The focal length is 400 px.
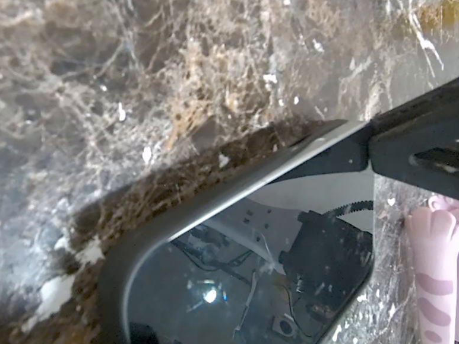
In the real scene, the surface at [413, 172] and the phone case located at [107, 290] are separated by 13.9 cm, point to point.
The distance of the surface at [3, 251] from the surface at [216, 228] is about 6.0 cm.
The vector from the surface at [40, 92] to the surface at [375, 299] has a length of 21.5 cm.
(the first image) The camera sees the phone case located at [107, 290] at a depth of 8.9 cm.
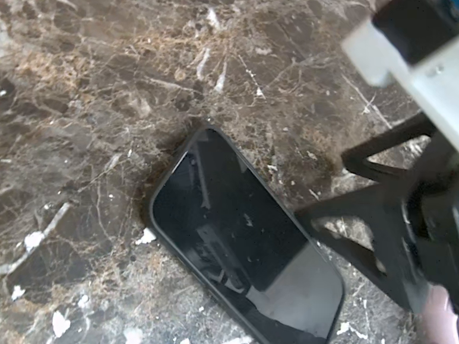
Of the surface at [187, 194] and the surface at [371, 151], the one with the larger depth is the surface at [371, 151].
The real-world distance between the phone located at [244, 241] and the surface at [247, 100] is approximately 9.0 cm.
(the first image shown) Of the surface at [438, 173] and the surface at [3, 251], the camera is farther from the surface at [438, 173].
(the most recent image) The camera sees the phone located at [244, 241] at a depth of 25.3 cm.
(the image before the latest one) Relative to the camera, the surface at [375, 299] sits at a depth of 24.3 cm.
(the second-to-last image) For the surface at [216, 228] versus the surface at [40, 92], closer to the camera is the surface at [40, 92].
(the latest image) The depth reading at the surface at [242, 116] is 27.7 cm.
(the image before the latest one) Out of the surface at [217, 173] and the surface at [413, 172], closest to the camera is the surface at [217, 173].
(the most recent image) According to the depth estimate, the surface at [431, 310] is 34.5 cm from the camera.
